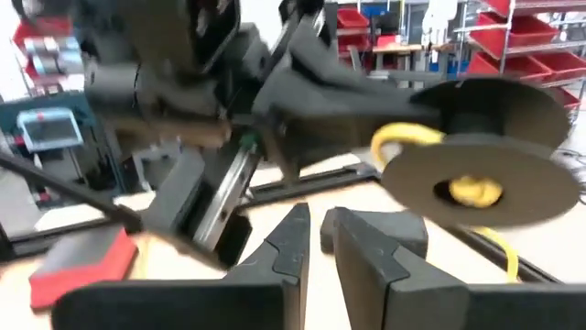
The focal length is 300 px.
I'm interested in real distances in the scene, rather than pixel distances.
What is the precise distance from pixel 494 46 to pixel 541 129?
118.21 inches

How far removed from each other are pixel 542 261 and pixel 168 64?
0.528 m

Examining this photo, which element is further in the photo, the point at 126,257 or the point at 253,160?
the point at 126,257

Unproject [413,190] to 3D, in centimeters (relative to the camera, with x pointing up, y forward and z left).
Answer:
(-1.1, 13.3, -5.3)

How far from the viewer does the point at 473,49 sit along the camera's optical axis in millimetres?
2745

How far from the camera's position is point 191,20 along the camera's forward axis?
0.401 feet

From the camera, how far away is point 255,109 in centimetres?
13.1

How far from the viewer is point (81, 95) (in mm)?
1952

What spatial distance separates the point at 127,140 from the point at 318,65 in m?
0.145

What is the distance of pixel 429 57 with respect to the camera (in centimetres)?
326.7

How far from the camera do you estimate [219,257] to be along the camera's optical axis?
13.0cm

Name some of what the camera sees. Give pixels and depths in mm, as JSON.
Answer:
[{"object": "small black reel", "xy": [476, 157], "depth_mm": 105}]

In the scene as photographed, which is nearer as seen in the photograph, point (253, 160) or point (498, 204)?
point (498, 204)

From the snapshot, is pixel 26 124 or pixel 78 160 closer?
pixel 26 124

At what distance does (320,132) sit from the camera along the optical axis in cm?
14.3

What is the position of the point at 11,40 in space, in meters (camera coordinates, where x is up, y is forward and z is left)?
(1.020, 2.396, 2.301)

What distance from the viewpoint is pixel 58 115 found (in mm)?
1875

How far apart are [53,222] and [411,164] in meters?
0.725
